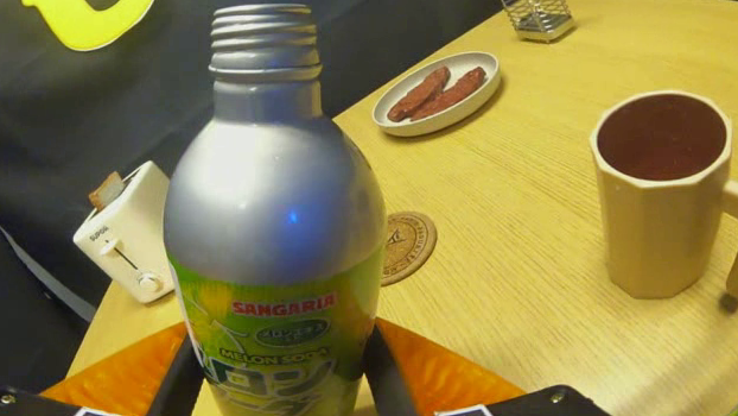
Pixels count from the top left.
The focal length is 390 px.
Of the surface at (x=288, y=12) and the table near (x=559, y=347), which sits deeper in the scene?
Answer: the table near (x=559, y=347)
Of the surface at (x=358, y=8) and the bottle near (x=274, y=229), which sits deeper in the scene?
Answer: the surface at (x=358, y=8)
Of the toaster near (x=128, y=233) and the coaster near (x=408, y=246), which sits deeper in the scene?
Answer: the toaster
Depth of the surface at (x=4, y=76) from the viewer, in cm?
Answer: 48.0 cm
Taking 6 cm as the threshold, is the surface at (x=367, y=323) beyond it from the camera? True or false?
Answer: true
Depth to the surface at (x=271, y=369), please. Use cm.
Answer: 10.1 cm
